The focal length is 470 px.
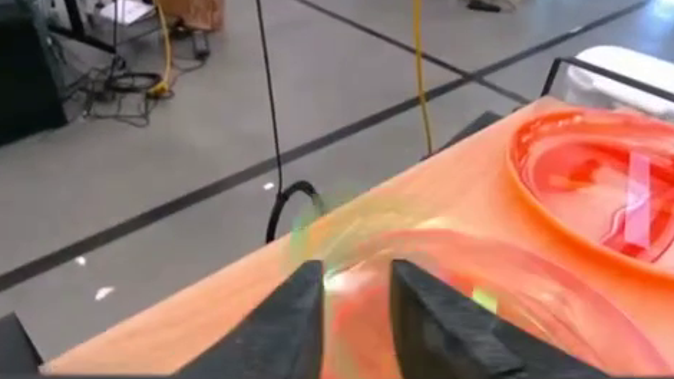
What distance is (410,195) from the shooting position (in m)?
0.271

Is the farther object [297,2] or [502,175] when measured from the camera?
[297,2]

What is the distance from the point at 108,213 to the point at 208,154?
1.719 feet

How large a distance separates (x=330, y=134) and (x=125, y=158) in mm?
949

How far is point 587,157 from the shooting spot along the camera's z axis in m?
0.301

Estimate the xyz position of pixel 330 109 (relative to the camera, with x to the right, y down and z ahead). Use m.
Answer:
(-0.036, -0.400, 2.359)

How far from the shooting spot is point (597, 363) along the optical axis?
19.6 centimetres

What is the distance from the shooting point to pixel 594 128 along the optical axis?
31.4 cm

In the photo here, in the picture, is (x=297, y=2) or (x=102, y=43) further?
(x=297, y=2)

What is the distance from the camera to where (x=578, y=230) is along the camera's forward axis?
0.258m

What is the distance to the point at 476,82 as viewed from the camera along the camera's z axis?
104.44 inches

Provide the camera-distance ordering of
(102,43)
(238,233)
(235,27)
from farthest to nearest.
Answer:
1. (235,27)
2. (102,43)
3. (238,233)

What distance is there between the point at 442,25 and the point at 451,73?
0.716m

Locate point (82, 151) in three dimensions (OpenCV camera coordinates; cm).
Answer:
(-119.0, -17.8, 211.0)

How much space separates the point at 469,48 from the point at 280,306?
10.342 feet

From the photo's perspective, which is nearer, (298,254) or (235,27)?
(298,254)

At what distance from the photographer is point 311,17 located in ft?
10.688

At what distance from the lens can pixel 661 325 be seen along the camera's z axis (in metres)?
0.212

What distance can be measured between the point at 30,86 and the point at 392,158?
170.4 centimetres

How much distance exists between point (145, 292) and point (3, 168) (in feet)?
3.416

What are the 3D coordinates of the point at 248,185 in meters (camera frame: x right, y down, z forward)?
(-0.382, -0.015, 1.985)

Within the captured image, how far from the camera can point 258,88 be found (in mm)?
2616

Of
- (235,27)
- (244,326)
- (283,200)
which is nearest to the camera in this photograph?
(244,326)
